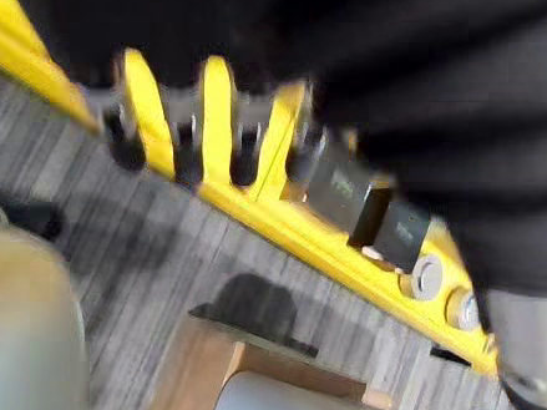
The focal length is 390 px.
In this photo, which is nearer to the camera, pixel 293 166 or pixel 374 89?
pixel 374 89

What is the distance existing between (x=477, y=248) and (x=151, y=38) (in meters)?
0.085

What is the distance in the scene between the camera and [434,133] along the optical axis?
7.2cm

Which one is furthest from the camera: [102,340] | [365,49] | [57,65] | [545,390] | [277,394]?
[102,340]

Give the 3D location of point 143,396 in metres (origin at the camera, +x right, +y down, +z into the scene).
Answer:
(-0.203, 0.301, 0.561)

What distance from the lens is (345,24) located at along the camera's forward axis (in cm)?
6.6

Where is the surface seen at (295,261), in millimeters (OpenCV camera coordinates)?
(43, 110, 749)

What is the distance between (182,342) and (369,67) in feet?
1.998

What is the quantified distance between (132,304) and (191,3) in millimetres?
556

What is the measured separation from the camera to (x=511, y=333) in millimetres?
124

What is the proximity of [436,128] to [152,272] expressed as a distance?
0.567 metres

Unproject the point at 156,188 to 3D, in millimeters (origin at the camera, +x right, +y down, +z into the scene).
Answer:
(-179, -24, 591)

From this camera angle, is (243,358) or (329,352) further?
(329,352)

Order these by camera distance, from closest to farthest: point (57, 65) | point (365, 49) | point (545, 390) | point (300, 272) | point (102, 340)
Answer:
1. point (365, 49)
2. point (57, 65)
3. point (545, 390)
4. point (102, 340)
5. point (300, 272)

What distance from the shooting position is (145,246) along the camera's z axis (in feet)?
1.899

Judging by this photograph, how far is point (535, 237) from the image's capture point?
7.7 centimetres

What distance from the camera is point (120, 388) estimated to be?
21.32 inches

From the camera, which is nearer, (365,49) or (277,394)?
(365,49)

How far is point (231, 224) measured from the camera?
66.5 cm

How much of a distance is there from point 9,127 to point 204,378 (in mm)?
427

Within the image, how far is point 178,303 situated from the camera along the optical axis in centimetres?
60.3

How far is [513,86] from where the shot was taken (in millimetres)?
60

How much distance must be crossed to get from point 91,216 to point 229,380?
0.994 ft
